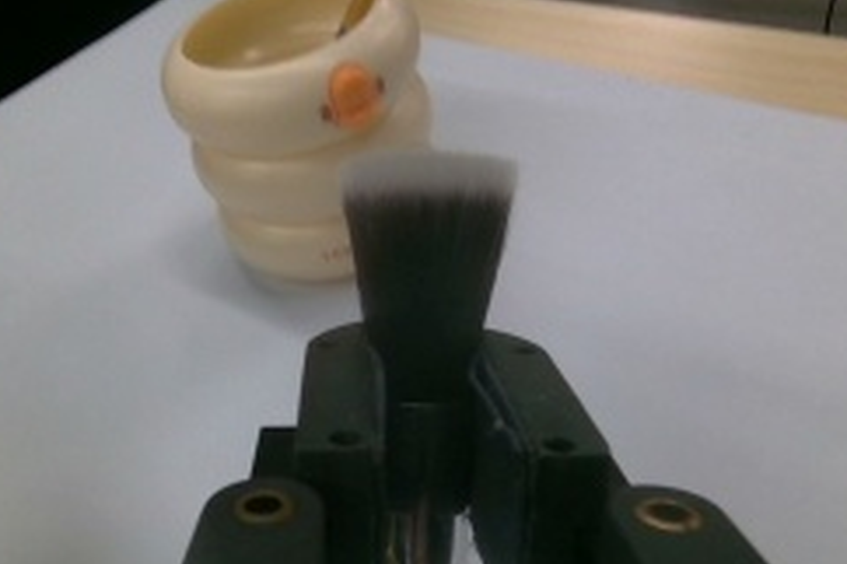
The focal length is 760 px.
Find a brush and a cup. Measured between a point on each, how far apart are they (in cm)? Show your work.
Brush: pixel (428, 197), depth ≈ 7.5 cm
Cup: pixel (288, 92), depth ≈ 25.8 cm
Difference in the image plane ≈ 7.7 cm
Depth difference = 25.8 − 7.5 = 18.3 cm
Total distance = √(difference in the image plane² + depth difference²) = √(7.7² + 18.3²) = 19.9 cm
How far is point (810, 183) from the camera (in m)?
0.302
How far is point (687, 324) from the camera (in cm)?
26.9
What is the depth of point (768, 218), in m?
0.294
